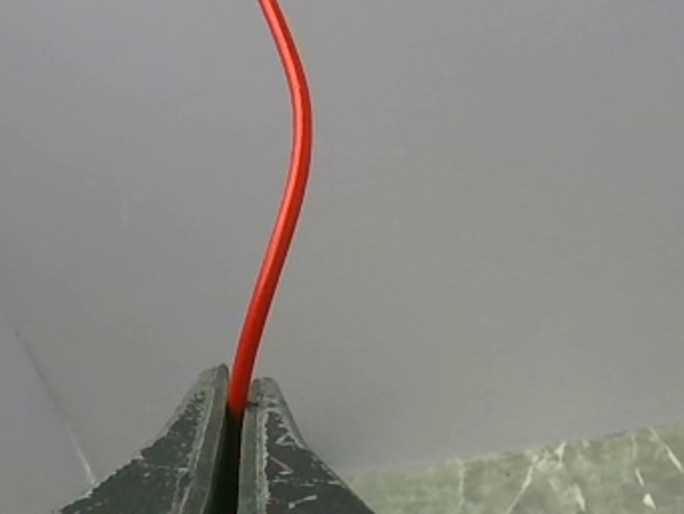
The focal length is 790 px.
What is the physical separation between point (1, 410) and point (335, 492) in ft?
2.211

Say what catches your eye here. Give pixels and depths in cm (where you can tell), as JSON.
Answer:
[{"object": "wall", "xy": [640, 111], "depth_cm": 64.5}, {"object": "single red cable", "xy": [297, 171]}]

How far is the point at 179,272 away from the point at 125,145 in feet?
0.417

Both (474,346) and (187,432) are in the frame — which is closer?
(187,432)

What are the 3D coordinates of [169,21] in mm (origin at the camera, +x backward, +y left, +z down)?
(-595, 132, -179)

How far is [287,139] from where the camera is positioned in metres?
0.647

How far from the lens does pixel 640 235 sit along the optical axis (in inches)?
27.64

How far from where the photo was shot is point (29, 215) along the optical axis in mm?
673

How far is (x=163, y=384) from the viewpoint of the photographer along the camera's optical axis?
77.1 centimetres

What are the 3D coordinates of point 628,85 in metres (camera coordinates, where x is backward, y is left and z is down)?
(-0.633, -0.221, -0.132)

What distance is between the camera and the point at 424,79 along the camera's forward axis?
0.626 metres

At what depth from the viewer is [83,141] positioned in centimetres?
64.0

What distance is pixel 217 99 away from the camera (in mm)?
627

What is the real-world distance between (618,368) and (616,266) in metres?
0.117

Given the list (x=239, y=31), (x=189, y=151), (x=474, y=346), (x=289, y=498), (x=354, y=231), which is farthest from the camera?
(x=474, y=346)

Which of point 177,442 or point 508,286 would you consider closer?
point 177,442

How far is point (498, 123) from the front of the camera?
0.646m

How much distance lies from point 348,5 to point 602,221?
0.286 m
